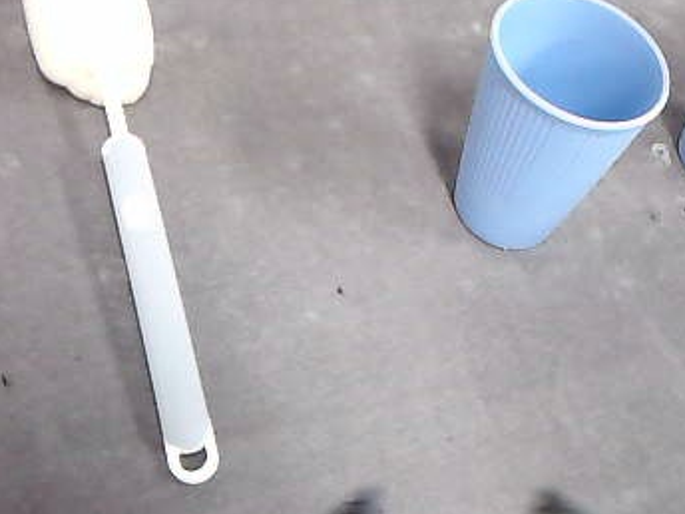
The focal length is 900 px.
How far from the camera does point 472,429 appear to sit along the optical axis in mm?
398

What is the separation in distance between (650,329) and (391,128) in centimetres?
17.4

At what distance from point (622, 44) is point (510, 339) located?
14.7 centimetres

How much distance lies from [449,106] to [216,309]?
7.37 inches

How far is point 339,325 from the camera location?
41.7 centimetres

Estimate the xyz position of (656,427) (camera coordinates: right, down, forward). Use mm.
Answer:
(150, 81, 416)

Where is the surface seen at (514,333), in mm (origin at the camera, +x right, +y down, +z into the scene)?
(83, 37, 432)

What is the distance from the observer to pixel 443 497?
0.38m

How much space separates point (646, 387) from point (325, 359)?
159 mm

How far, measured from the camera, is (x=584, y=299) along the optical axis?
0.45 meters

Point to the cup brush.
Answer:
[130,200]

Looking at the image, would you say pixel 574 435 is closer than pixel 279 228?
Yes

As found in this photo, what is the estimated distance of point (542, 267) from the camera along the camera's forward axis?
0.46 meters

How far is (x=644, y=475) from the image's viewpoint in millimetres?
400

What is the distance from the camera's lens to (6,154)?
0.44 m

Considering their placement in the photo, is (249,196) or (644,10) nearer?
(249,196)

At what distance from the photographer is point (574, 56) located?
17.07 inches

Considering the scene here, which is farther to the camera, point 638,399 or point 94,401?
point 638,399
